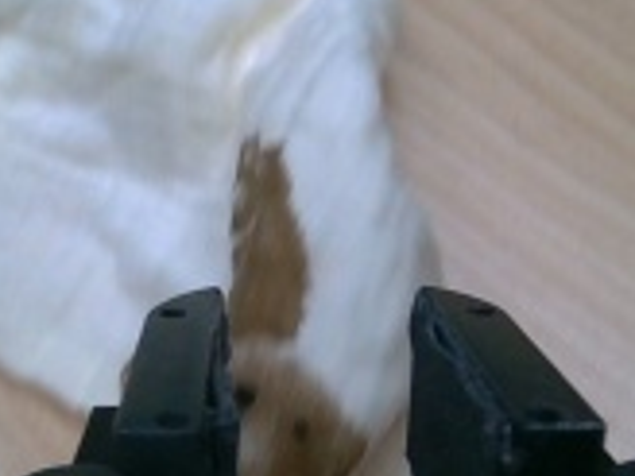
Operator: Farther one, point (501,63) or point (578,400)?
A) point (578,400)
B) point (501,63)
Robot: B
Operator: From point (261,454), how far is the cloth at (52,125)?
A) 371mm
B) 164mm
C) 247mm
D) 109mm
Robot: D
Operator: At what distance from the camera does the cloth at (52,125) appear?
A) 124mm
B) 316mm
C) 198mm
D) 78mm
Robot: C
Operator: Determine whether point (497,137) is positioned at a distance of less than 400mm from the camera.
A) Yes
B) No
Robot: A
Operator: depth from camera for point (261,454)
A) 71mm
B) 124mm
Robot: B
Operator: Would you say point (36,75) is behind point (342,102), depth-wise, from the camera's view?
A) Yes
B) No
Robot: A
Operator: what's the real distance point (497,203) to point (578,400)
A) 64mm
B) 125mm
Robot: B
